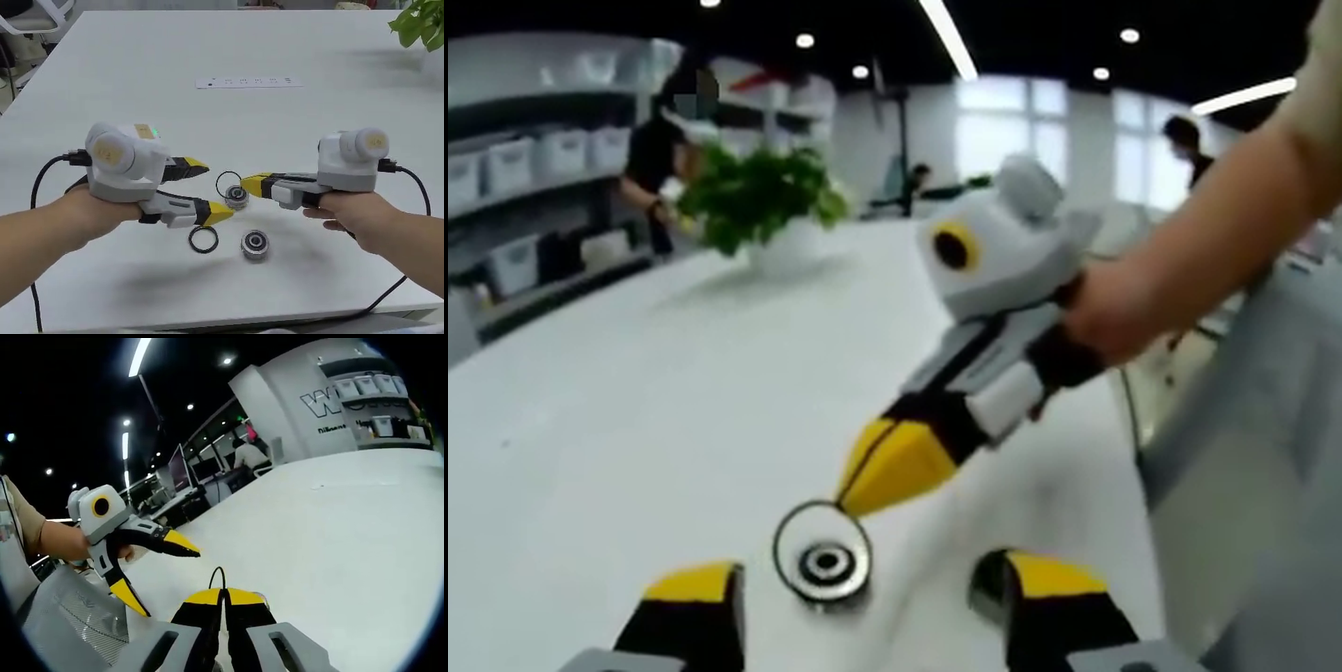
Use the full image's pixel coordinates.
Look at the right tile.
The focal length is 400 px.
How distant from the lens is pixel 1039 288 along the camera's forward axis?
189mm

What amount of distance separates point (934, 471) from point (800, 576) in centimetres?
8.8

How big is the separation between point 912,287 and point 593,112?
2.463 meters

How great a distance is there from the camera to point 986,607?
0.519ft

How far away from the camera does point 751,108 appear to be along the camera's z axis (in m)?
2.824

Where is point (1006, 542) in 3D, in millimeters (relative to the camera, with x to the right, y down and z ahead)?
(68, 120, 207)

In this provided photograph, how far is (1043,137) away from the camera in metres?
4.278

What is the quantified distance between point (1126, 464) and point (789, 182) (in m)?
0.706

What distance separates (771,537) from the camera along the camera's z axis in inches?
8.26

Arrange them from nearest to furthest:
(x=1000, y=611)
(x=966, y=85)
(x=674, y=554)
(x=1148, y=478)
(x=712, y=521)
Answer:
(x=1000, y=611), (x=674, y=554), (x=712, y=521), (x=1148, y=478), (x=966, y=85)

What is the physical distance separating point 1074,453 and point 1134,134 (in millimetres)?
5313

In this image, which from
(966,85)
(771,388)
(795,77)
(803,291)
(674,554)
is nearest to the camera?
(674,554)

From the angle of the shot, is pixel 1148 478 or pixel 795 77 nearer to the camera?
pixel 1148 478

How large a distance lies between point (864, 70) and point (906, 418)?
5439 mm

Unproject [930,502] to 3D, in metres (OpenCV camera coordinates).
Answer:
(0.024, 0.106, 0.242)

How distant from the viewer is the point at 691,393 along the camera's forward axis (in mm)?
375

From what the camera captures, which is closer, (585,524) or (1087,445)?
(585,524)

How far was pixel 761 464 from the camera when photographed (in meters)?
0.275

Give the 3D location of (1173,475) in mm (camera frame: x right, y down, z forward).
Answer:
(217, 99, 241)

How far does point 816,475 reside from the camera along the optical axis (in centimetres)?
26.5

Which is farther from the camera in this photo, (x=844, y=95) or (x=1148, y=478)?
(x=844, y=95)

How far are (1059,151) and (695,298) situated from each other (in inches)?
190.34

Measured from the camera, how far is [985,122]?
441.7 cm
